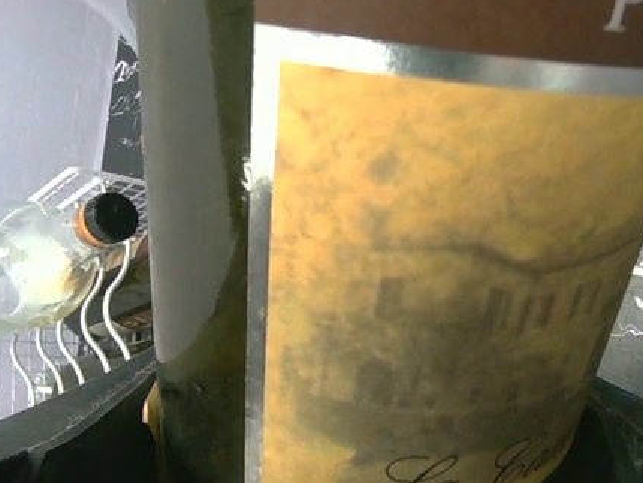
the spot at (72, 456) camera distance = 8.0cm
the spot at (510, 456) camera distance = 7.1cm
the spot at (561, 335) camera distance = 6.5cm
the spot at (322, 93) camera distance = 5.3cm
